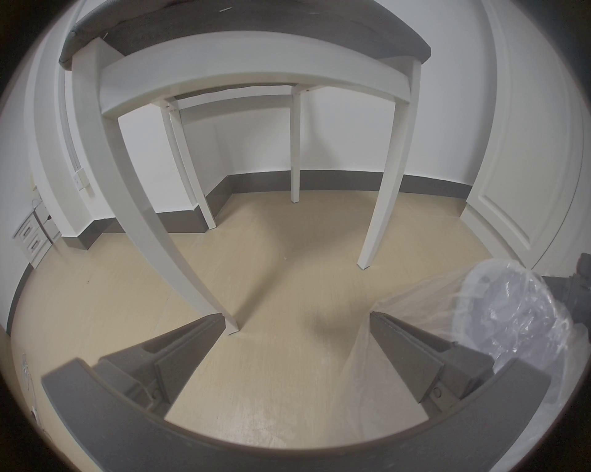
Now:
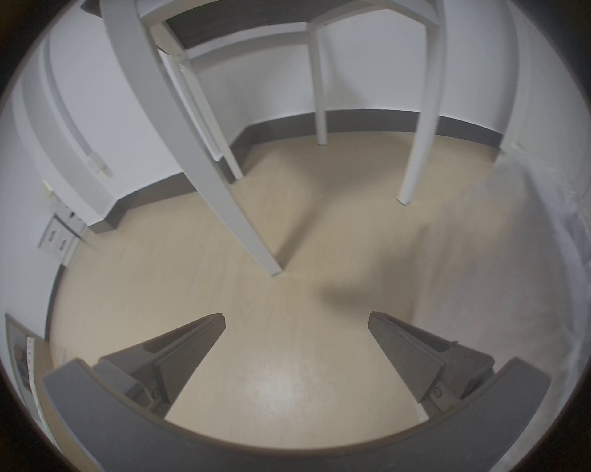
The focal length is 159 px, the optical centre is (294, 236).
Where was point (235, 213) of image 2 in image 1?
[191, 288]
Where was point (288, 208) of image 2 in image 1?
[252, 267]
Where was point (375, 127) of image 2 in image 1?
[346, 187]
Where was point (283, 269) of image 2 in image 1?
[239, 329]
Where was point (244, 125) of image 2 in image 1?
[226, 175]
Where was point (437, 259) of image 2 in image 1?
hidden
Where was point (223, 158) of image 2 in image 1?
[198, 207]
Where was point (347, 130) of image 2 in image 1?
[320, 188]
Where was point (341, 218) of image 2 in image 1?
[300, 282]
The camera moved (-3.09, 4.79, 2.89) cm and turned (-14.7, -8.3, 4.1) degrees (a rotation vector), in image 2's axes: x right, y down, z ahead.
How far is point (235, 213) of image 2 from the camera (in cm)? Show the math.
In image 1: (191, 288)
Lens distortion: too large to triangulate
Depth: about 16.0 cm
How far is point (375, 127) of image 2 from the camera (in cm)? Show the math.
In image 1: (346, 187)
Lens distortion: too large to triangulate
Depth: about 53.8 cm
